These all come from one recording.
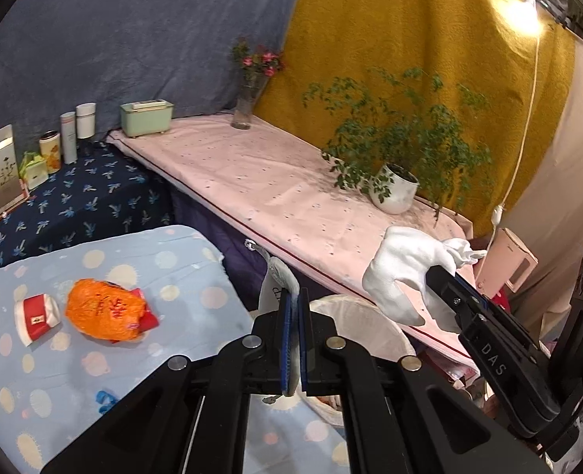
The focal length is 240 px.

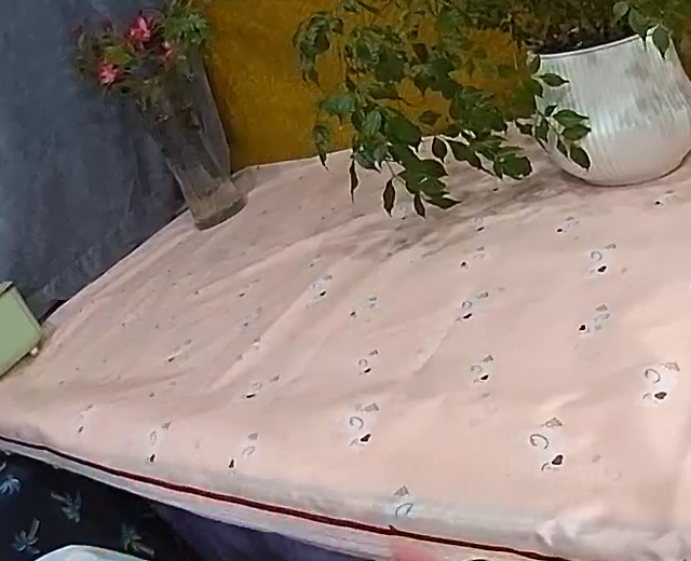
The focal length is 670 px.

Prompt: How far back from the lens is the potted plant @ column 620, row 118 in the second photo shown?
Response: In camera coordinates, the potted plant @ column 620, row 118 in the second photo shown has a depth of 53.3 cm.

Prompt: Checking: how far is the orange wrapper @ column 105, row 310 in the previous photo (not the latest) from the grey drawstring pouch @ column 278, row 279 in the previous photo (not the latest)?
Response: Straight-line distance, the orange wrapper @ column 105, row 310 in the previous photo (not the latest) to the grey drawstring pouch @ column 278, row 279 in the previous photo (not the latest): 30.1 cm.

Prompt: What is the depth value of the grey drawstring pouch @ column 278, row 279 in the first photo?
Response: The estimated depth of the grey drawstring pouch @ column 278, row 279 in the first photo from the camera is 12.3 cm.

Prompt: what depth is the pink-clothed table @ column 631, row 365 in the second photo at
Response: The camera sees the pink-clothed table @ column 631, row 365 in the second photo at a depth of 35.5 cm.

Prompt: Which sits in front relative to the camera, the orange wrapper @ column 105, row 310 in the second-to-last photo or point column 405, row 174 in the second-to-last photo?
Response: Depth-wise, of the orange wrapper @ column 105, row 310 in the second-to-last photo and point column 405, row 174 in the second-to-last photo, the nearer is the orange wrapper @ column 105, row 310 in the second-to-last photo.

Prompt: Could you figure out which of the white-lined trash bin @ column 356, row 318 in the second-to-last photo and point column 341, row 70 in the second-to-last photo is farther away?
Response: Between the white-lined trash bin @ column 356, row 318 in the second-to-last photo and point column 341, row 70 in the second-to-last photo, the more distant from the lens is point column 341, row 70 in the second-to-last photo.

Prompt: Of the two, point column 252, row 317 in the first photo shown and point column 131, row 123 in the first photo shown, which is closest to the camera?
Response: Between point column 252, row 317 in the first photo shown and point column 131, row 123 in the first photo shown, the one that comes first in depth is point column 252, row 317 in the first photo shown.

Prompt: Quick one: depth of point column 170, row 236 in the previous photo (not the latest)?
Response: Seen from the camera, point column 170, row 236 in the previous photo (not the latest) lies at a depth of 47.5 cm.

